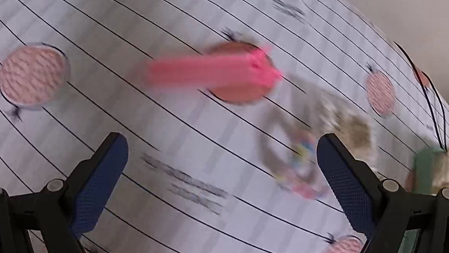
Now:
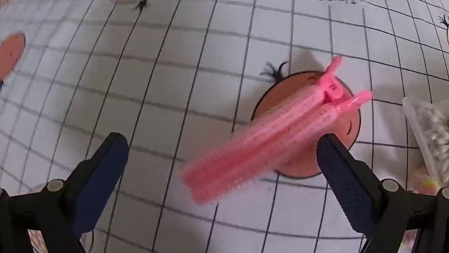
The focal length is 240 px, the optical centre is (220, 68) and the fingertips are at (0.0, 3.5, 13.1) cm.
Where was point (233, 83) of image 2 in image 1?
[201, 29]
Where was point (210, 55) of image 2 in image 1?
[194, 8]
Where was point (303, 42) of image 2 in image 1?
[257, 28]
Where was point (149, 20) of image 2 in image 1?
out of view
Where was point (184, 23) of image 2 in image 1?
out of view
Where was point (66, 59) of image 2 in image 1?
out of view
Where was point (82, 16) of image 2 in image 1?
out of view
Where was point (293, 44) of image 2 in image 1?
[250, 26]
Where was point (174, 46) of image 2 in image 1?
out of view
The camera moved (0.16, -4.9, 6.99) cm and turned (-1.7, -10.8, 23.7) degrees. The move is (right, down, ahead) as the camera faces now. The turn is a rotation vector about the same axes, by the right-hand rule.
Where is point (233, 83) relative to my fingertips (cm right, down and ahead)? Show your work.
In image 1: (201, 29)
Lens distortion: small
Corrected for the turn = (201, 29) rotated by (1.7, 10.8, -23.7) degrees = (229, 24)
Disparity in y = 24 - 83 = -59 px
Pixels from centre = 24 - 68 = -44 px
Depth = (focal length * move down - pixels from centre * move ahead) / disparity = (240 * (-4.9) - (-44) * 6.99) / (-59) = (-1176 - (-307.56)) / (-59) = -868.44 / (-59) = 14.7 cm
Right of the camera = (x - centre x) * depth / focal length = (233 - 220) * 14.7 / 240 = 0.8 cm
Down from the camera = (y - centre y) * depth / focal length = (83 - 68) * 14.7 / 240 = 0.9 cm
Offset = (right, down, depth) - fingertips = (0.8, 0.9, 14.7) - (0.0, 3.5, 13.1) = (0.8, -2.6, 1.6) cm
Is that point where the fingertips would close? no
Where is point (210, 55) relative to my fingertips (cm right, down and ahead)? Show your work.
In image 1: (194, 8)
Lens distortion: small
Corrected for the turn = (194, 8) rotated by (1.7, 10.8, -23.7) degrees = (215, 8)
Disparity in y = 8 - 55 = -47 px
Pixels from centre = 8 - 68 = -60 px
Depth = (focal length * move down - pixels from centre * move ahead) / disparity = (240 * (-4.9) - (-60) * 6.99) / (-47) = (-1176 - (-419.4)) / (-47) = -756.6 / (-47) = 16.1 cm
Right of the camera = (x - centre x) * depth / focal length = (210 - 220) * 16.1 / 240 = -0.7 cm
Down from the camera = (y - centre y) * depth / focal length = (55 - 68) * 16.1 / 240 = -0.9 cm
Offset = (right, down, depth) - fingertips = (-0.7, -0.9, 16.1) - (0.0, 3.5, 13.1) = (-0.7, -4.4, 3.0) cm
Is that point where the fingertips would close? no
